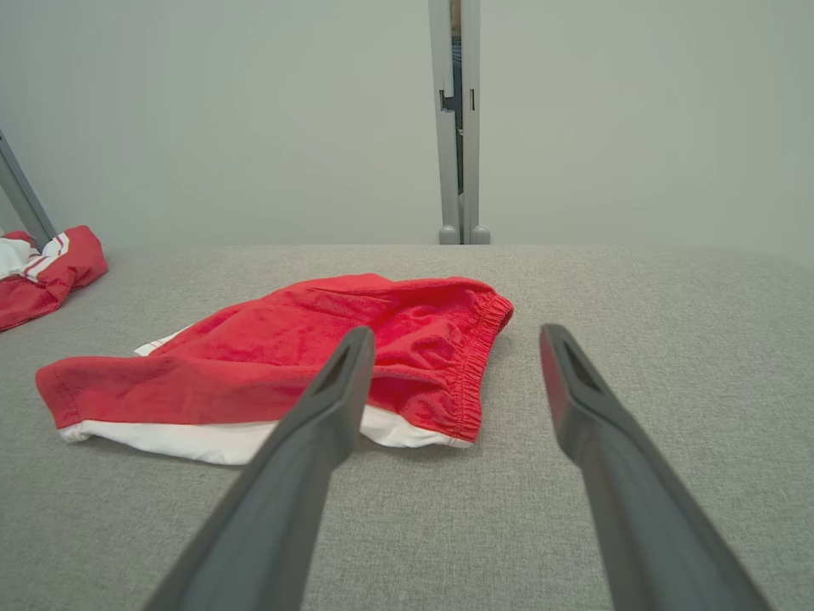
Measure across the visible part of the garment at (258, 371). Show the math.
Real span ≈ 31.4 cm
Edges: (39, 389), (487, 354)
Span in the image = √((487 - 39)² + (389 - 354)²) = 449 px
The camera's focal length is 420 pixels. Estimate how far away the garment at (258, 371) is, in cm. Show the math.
Depth = focal length × real span / span in the image = 420 × 31.4 / 449 = 29.4 cm
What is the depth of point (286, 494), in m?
0.066
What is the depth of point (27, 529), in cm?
24.7
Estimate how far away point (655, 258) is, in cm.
48.6
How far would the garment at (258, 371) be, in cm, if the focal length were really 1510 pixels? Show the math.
Depth = focal length × real span / span in the image = 1510 × 31.4 / 449 = 105.6 cm
